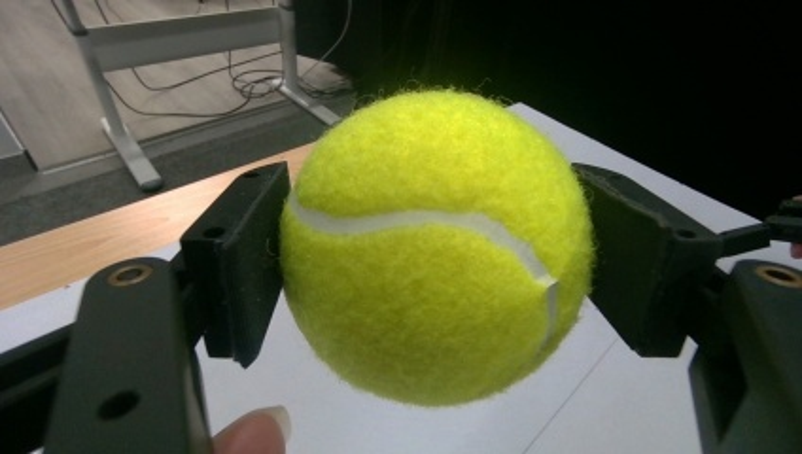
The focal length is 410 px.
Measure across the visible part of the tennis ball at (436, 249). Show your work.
Actual span ≈ 6.6 cm
Opposite edges: (436, 91), (436, 405)
Apparent span = 405 - 91 = 314 px
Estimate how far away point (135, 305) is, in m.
0.066
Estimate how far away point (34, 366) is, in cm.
6.7
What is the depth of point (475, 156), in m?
0.078
